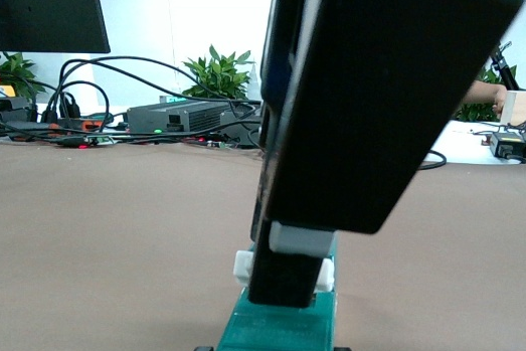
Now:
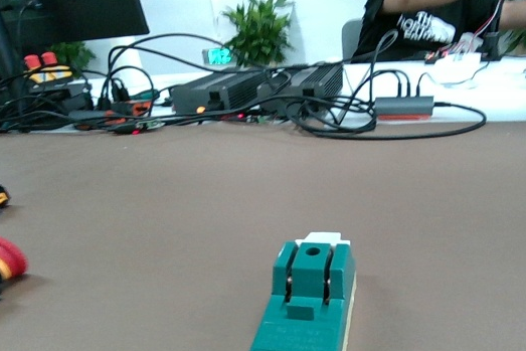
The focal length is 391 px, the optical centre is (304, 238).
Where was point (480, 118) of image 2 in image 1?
[440, 159]
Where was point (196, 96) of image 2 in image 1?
[154, 117]
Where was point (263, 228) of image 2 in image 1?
[225, 236]
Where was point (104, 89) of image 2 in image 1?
[51, 102]
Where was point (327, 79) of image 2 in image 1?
hidden
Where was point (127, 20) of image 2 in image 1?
[87, 36]
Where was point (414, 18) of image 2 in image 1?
hidden
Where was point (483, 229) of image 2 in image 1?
[463, 246]
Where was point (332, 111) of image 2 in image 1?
hidden
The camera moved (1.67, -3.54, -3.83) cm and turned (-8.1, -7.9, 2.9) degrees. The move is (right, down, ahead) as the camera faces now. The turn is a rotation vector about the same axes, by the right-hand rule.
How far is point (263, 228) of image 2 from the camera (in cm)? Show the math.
In image 1: (225, 236)
Lens distortion: small
Without the rotation = (225, 236) rotated by (8.1, 7.9, -2.9) degrees = (278, 183)
Parallax in y = 183 - 228 = -45 px
Pixels from centre = 183 - 238 = -55 px
Depth = (focal length * move down - pixels from centre * move ahead) / parallax = (391 * (-3.54) - (-55) * (-3.83)) / (-45) = (-1384.14 - 210.65) / (-45) = -1594.79 / (-45) = 35.4 cm
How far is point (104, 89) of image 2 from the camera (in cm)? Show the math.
In image 1: (51, 102)
Lens distortion: small
Without the rotation = (51, 102) rotated by (8.1, 7.9, -2.9) degrees = (103, 62)
Parallax in y = 62 - 89 = -27 px
Pixels from centre = 62 - 238 = -176 px
Depth = (focal length * move down - pixels from centre * move ahead) / parallax = (391 * (-3.54) - (-176) * (-3.83)) / (-27) = (-1384.14 - 674.08) / (-27) = -2058.22 / (-27) = 76.2 cm
